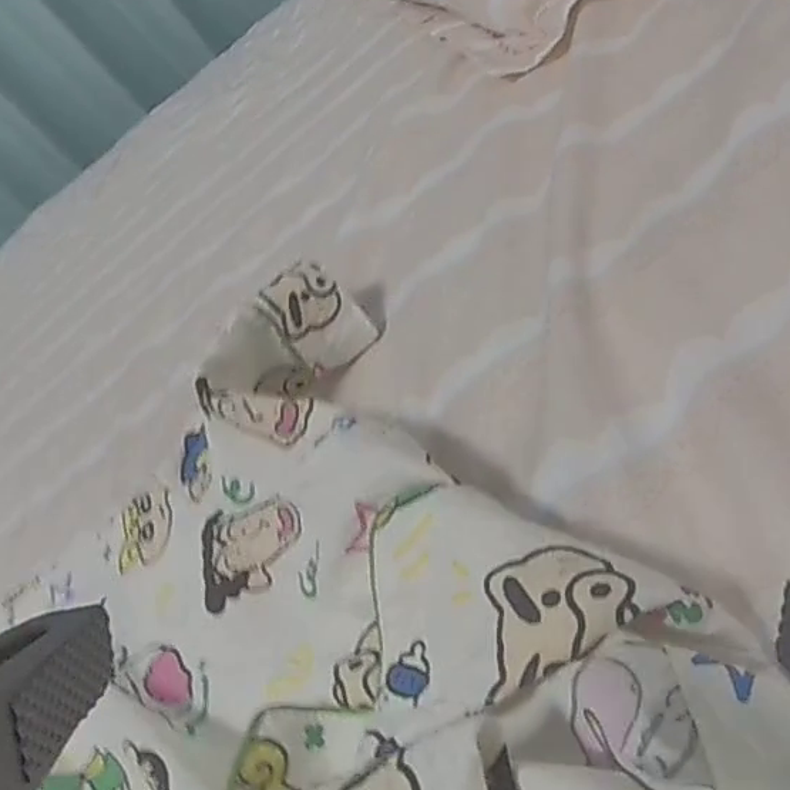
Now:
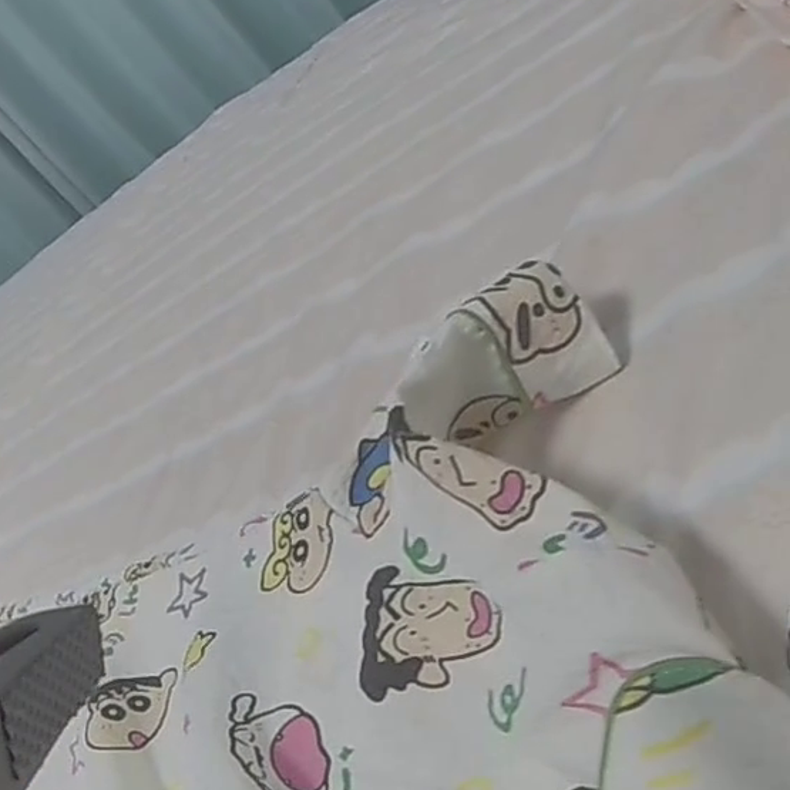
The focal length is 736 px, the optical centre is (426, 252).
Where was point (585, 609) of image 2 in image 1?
[345, 474]
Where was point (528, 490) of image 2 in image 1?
[301, 410]
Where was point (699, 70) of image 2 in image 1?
[432, 107]
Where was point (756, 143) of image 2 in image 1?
[472, 153]
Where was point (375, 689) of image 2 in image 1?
[216, 604]
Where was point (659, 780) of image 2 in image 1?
[408, 570]
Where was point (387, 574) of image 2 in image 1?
[215, 517]
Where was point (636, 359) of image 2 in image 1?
[390, 327]
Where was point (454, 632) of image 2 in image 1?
[269, 541]
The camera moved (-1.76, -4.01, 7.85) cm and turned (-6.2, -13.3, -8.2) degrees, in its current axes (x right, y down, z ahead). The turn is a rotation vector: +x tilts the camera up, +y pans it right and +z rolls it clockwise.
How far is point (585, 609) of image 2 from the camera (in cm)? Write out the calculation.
Same point in image 1: (345, 474)
Lens distortion: too large to triangulate
Depth by eye: about 17.1 cm
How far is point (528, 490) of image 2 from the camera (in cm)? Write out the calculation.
Same point in image 1: (301, 410)
Lens distortion: small
Corrected for the turn = (301, 410) rotated by (6.2, 13.3, 8.2) degrees = (458, 320)
Shift in y = 320 - 490 = -170 px
Pixels from centre = 320 - 252 = 68 px
Depth = (focal length * move down - pixels from centre * move ahead) / shift = (736 * (-4.01) - 68 * 7.85) / (-170) = (-2951.36 - 533.8) / (-170) = -3485.16 / (-170) = 20.5 cm
